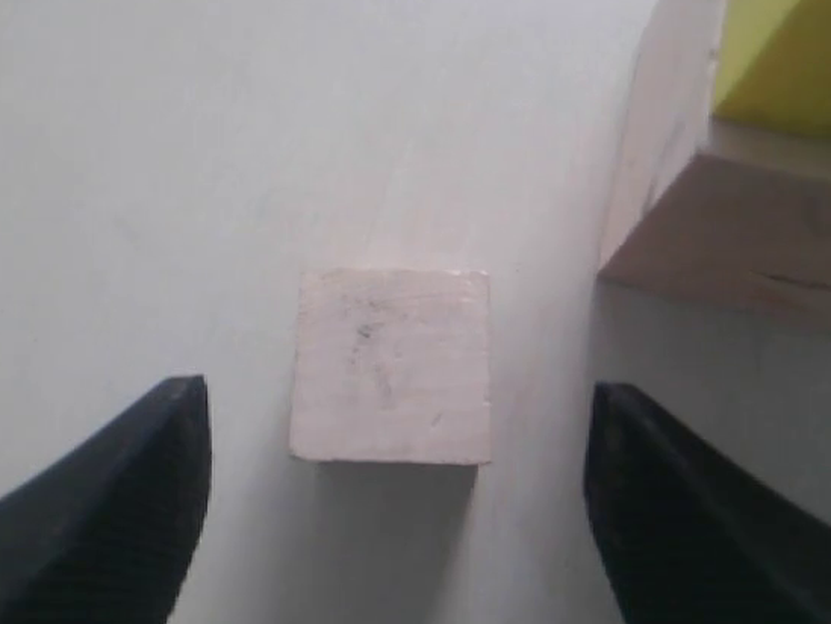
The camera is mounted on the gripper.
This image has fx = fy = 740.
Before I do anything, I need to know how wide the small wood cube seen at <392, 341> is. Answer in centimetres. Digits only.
3.9
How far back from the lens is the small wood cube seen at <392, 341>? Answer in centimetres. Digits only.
15.3
